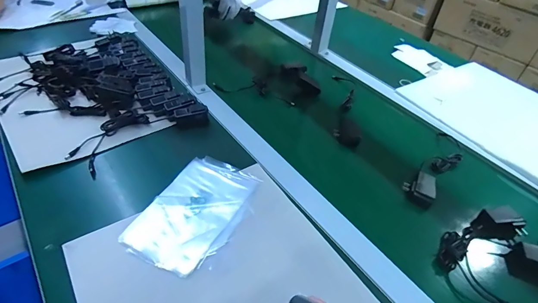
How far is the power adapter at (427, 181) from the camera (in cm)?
70.3
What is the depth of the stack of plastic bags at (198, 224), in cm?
57.6
